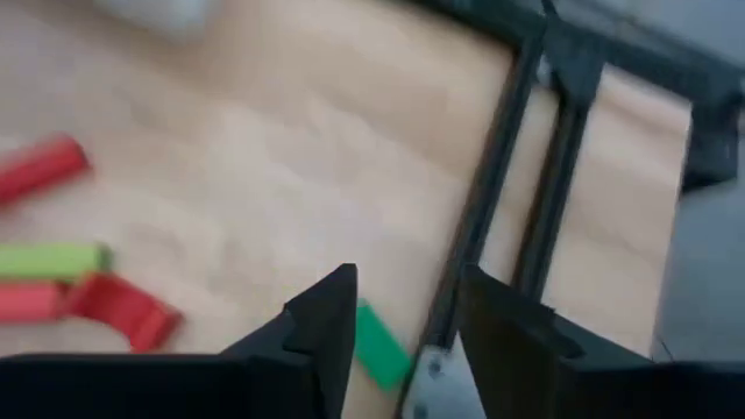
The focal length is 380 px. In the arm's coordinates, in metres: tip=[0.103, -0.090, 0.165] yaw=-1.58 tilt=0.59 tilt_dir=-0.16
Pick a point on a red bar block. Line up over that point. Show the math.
Red bar block: pixel (107, 300)
Where the gripper would land: (364, 289)
Error right in the picture ≈ -0.174 m
Error up in the picture ≈ -0.009 m
Picture right, in the arm's axes = (cos(yaw), sin(yaw)) = (cos(-1.58), sin(-1.58)) = (-0.009, -1.000)
Picture up, in the arm's axes = (-sin(yaw), cos(yaw)) = (1.000, -0.009)
Move = error right × picture right + error up × picture up = -0.174 × (-0.009, -1.000) + (-0.009) × (1.000, -0.009) = (-0.007, 0.174) m
New position = tip + move = (0.103, -0.090) + (-0.007, 0.174) = (0.096, 0.084) m
Length of the move = √((-0.007)² + 0.174²) = 0.174 m
Lined up already (within 0.02 m)? 0.174 ≥ 0.02, so no
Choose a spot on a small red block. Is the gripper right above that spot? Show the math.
Small red block: pixel (32, 302)
Where the gripper would land: (364, 289)
Error right in the picture ≈ -0.221 m
Error up in the picture ≈ -0.009 m
Picture right, in the arm's axes = (cos(yaw), sin(yaw)) = (cos(-1.58), sin(-1.58)) = (-0.009, -1.000)
Picture up, in the arm's axes = (-sin(yaw), cos(yaw)) = (1.000, -0.009)
Move = error right × picture right + error up × picture up = -0.221 × (-0.009, -1.000) + (-0.009) × (1.000, -0.009) = (-0.007, 0.221) m
New position = tip + move = (0.103, -0.090) + (-0.007, 0.221) = (0.096, 0.131) m
Length of the move = √((-0.007)² + 0.221²) = 0.221 m
Lined up (within 0.02 m)? 0.221 ≥ 0.02, so no
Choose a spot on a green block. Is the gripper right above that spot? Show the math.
Green block: pixel (381, 354)
Where the gripper would land: (364, 289)
Error right in the picture ≈ 0.012 m
Error up in the picture ≈ -0.046 m
Picture right, in the arm's axes = (cos(yaw), sin(yaw)) = (cos(-1.58), sin(-1.58)) = (-0.009, -1.000)
Picture up, in the arm's axes = (-sin(yaw), cos(yaw)) = (1.000, -0.009)
Move = error right × picture right + error up × picture up = 0.012 × (-0.009, -1.000) + (-0.046) × (1.000, -0.009) = (-0.046, -0.012) m
New position = tip + move = (0.103, -0.090) + (-0.046, -0.012) = (0.057, -0.102) m
Length of the move = √((-0.046)² + (-0.012)²) = 0.048 m
Lined up (within 0.02 m)? 0.048 ≥ 0.02, so no
